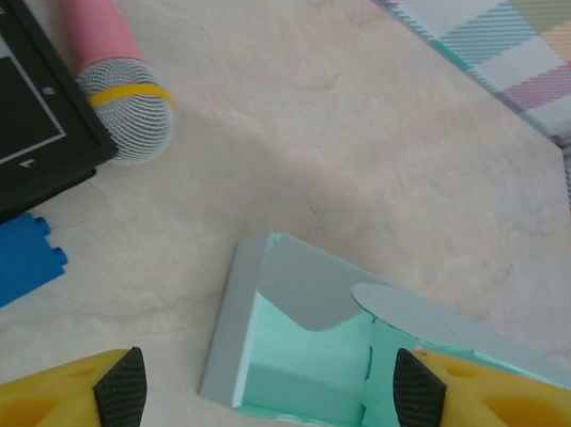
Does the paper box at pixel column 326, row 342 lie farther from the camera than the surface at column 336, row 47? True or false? False
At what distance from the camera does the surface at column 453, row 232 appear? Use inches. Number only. 18.6
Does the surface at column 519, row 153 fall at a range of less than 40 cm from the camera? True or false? False
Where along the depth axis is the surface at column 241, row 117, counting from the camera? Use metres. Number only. 0.309
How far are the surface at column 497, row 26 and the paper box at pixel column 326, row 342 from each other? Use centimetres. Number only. 45.7
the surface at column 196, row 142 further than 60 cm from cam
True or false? False
